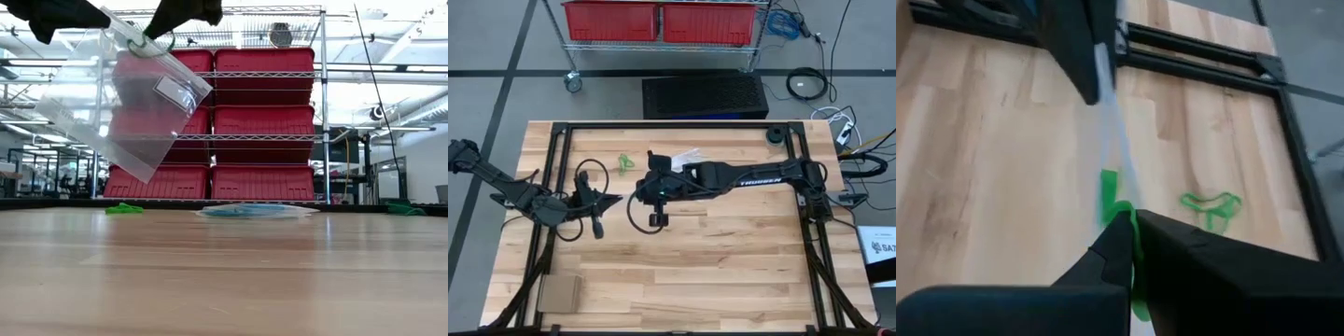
At what distance from the camera does the surface at (922, 70) appear?
A: 36 cm B: 19 cm
A: 36 cm
Please verify whether the lens is less than 100 cm from the surface at (1253, 80).
A: Yes B: No
A: Yes
How far from the surface at (1253, 80) is the surface at (1154, 164)?
A: 26 cm B: 49 cm
A: 26 cm
